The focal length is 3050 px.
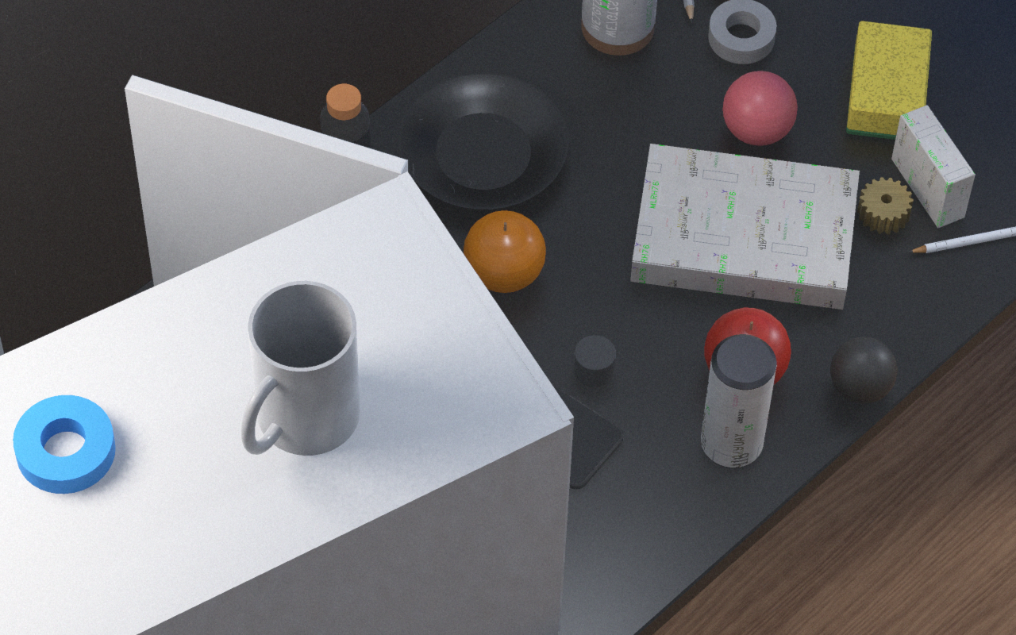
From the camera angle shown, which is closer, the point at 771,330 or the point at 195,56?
the point at 771,330

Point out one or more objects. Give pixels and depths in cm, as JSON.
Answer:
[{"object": "sponge", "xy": [887, 77], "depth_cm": 275.2}, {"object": "gear", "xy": [885, 205], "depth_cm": 269.5}]

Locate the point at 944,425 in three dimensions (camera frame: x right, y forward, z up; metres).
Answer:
(0.491, 3.429, -0.121)

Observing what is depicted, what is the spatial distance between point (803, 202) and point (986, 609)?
2.590ft

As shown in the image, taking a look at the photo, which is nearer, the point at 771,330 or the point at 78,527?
the point at 78,527

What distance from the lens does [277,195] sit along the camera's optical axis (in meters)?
2.409

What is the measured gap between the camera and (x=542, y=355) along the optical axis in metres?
2.631

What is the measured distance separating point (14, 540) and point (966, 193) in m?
0.959

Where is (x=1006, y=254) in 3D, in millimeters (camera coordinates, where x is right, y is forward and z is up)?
(440, 2696, 56)

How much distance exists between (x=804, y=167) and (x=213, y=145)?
23.16 inches

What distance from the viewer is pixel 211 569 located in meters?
2.133

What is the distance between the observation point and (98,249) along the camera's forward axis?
10.253ft

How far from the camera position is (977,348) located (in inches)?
137.23

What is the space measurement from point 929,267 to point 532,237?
356 mm

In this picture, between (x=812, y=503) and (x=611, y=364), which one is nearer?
(x=611, y=364)

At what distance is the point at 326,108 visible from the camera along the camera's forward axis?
2.676 m

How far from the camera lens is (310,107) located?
3.262 m

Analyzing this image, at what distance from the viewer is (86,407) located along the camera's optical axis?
2181 mm
